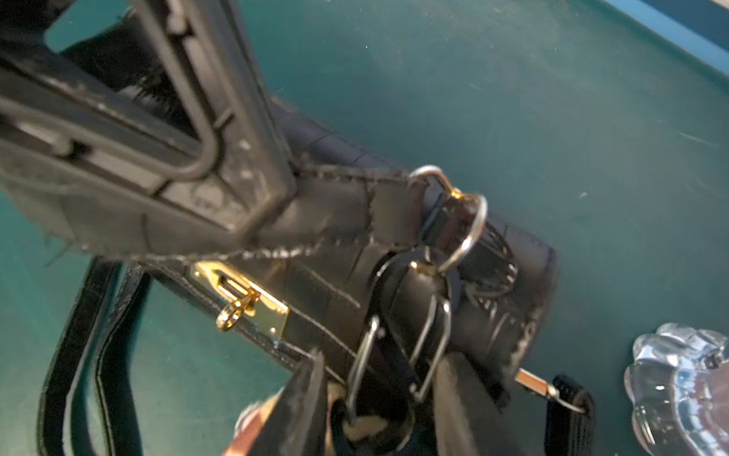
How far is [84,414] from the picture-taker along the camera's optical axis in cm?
20.4

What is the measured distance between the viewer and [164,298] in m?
0.23

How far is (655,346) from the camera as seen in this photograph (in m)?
0.24

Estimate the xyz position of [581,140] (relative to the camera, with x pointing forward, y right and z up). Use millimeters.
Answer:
(335, 194, 74)

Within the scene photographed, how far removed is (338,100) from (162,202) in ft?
0.90

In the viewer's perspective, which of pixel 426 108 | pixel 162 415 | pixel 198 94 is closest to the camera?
pixel 198 94

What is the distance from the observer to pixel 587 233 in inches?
11.29

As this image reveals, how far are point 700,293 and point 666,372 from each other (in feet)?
0.26

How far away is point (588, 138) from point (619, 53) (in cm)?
15.6

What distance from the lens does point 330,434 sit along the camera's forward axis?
11.7cm

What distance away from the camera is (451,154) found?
0.31 meters

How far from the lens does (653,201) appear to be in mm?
308

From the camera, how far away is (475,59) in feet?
1.25

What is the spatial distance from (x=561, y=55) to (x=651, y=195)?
175 millimetres

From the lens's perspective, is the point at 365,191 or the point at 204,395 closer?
the point at 365,191

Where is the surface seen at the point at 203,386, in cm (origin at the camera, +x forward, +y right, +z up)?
(21.5, -8.5, -7.6)

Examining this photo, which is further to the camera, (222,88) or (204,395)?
(204,395)
